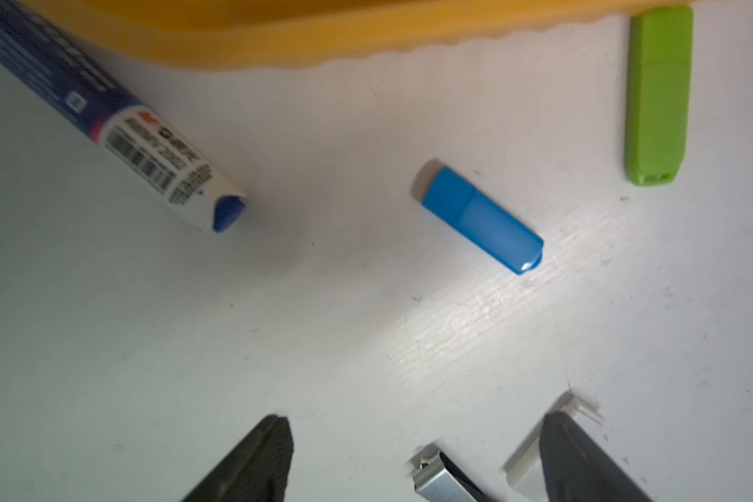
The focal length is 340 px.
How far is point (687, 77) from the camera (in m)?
0.120
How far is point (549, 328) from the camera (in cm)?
15.2
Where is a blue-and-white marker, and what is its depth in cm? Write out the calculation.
Position in the image: (95, 94)
Edges: (58, 112), (98, 65)
Size in the image = √((98 - 58)² + (112 - 65)²) = 62 px
Actual size ≈ 1.9 cm
Distance from the camera = focal length · actual size / size in the image = 340 · 1.9 / 62 = 10.4 cm
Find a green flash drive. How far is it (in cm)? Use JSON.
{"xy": [657, 94], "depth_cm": 12.1}
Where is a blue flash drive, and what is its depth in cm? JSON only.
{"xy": [482, 220], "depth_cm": 13.1}
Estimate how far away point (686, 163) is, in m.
0.135
